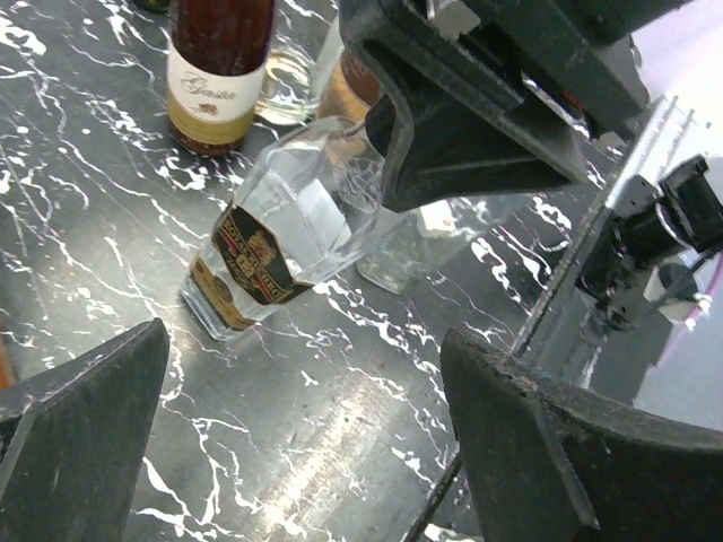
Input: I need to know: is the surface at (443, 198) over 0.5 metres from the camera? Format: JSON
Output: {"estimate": false}
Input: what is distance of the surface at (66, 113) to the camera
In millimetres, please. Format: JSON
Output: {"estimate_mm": 395}
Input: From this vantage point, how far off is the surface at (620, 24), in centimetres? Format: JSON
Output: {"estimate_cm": 12.2}
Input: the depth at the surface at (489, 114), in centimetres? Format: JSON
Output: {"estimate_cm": 13.1}
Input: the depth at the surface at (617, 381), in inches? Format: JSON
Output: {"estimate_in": 19.9}
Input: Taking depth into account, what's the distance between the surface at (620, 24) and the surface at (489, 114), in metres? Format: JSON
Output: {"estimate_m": 0.034}
